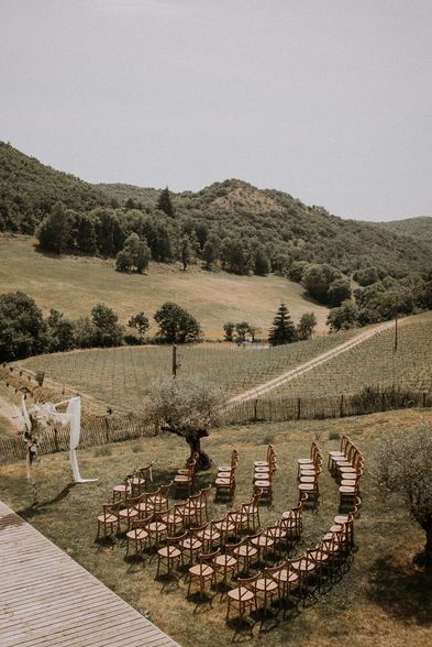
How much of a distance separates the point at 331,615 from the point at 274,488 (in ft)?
26.5

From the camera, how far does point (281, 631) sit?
40.8 ft

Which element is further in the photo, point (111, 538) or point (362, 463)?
point (362, 463)

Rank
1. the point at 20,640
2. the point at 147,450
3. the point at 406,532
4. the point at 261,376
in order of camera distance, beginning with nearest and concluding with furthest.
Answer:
1. the point at 20,640
2. the point at 406,532
3. the point at 147,450
4. the point at 261,376

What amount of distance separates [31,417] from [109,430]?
10442mm

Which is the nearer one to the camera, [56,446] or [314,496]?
[314,496]

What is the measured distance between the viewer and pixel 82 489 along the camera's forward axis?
2144 cm

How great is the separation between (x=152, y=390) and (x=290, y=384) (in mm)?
29256

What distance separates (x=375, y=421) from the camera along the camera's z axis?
29.8 metres

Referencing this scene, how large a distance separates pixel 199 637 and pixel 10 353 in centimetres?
6584

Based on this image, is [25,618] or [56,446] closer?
[25,618]

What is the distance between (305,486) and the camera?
19.4 meters

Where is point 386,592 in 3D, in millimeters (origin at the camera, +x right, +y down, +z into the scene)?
(4148, 6564, 13910)

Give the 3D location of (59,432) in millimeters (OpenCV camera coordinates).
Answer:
(-8039, 5651, 28724)

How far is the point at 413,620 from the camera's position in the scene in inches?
504

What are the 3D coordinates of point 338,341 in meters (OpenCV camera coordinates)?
(15.60, 2.37, 72.34)

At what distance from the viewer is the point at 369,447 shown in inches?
1002

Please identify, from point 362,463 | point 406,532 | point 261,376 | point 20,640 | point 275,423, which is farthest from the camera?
point 261,376

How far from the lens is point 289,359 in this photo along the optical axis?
64.2 meters

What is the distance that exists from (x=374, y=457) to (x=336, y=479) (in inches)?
249

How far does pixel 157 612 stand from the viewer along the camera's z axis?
520 inches

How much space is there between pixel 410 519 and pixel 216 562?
269 inches

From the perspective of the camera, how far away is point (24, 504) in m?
19.7
